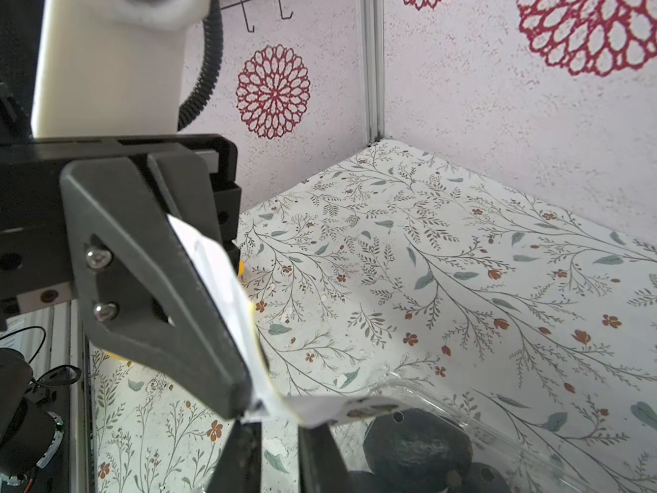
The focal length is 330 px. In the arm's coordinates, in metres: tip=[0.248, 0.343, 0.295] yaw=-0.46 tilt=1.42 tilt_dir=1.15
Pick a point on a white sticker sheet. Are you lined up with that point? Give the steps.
White sticker sheet: at (215, 270)
Where the gripper would land if it went straight down: (282, 420)
Offset right in the image ≈ -0.007 m
Offset up in the image ≈ 0.013 m
Image right, in the arm's axes = (cos(yaw), sin(yaw)) = (cos(-0.46), sin(-0.46)) = (0.896, -0.444)
Image up, in the arm's axes = (-sin(yaw), cos(yaw)) = (0.444, 0.896)
Move = offset right × image right + offset up × image up = -0.007 × (0.896, -0.444) + 0.013 × (0.444, 0.896) = (-0.001, 0.015) m
New position = tip + move = (0.248, 0.343) + (-0.001, 0.015) = (0.247, 0.358) m
Distance to move = √((-0.001)² + 0.015²) = 0.015 m
Lined up (within 0.02 m)? 0.015 < 0.02, so yes
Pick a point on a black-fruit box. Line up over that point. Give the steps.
Black-fruit box: at (415, 448)
Where the gripper would land if it went straight down: (282, 420)
Offset right in the image ≈ 0.061 m
Offset up in the image ≈ 0.073 m, ignoring height (the point only appears below the landing spot because of the viewpoint)
Image right, in the arm's axes = (cos(yaw), sin(yaw)) = (cos(-0.46), sin(-0.46)) = (0.896, -0.444)
Image up, in the arm's axes = (-sin(yaw), cos(yaw)) = (0.444, 0.896)
Move = offset right × image right + offset up × image up = 0.061 × (0.896, -0.444) + 0.073 × (0.444, 0.896) = (0.087, 0.038) m
New position = tip + move = (0.248, 0.343) + (0.087, 0.038) = (0.335, 0.381) m
Distance to move = √(0.087² + 0.038²) = 0.095 m
Lined up to begin with (within 0.02 m)? 0.095 ≥ 0.02, so no
